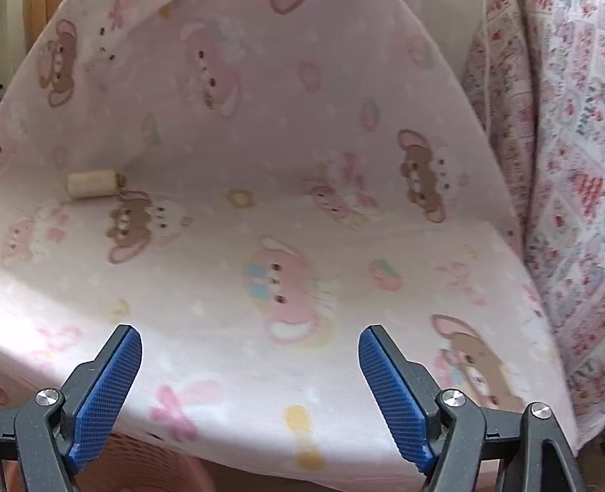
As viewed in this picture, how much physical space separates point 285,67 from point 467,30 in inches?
12.69

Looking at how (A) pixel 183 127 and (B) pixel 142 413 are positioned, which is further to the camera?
(A) pixel 183 127

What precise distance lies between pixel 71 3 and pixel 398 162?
0.38 meters

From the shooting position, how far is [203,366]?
14.8 centimetres

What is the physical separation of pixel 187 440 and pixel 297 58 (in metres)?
0.26

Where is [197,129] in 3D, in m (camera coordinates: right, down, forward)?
(-0.088, -0.100, 0.264)

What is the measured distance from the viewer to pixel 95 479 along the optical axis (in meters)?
0.32

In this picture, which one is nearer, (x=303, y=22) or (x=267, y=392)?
(x=267, y=392)

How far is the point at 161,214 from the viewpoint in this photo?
24.4cm

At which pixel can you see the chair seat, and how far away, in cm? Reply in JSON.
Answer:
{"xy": [252, 254], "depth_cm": 22.1}

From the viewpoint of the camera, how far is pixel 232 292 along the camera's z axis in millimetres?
191

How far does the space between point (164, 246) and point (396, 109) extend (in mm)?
227

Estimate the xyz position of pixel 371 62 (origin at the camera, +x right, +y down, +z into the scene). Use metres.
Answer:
(0.063, -0.151, 0.247)

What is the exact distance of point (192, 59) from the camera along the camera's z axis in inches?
9.25

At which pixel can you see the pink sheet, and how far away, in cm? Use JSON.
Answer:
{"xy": [252, 199], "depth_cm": 27.5}

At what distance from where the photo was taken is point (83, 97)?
259 mm

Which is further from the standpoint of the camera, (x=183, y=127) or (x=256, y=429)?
(x=183, y=127)

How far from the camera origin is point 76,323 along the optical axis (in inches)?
5.91

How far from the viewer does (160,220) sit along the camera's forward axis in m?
0.24
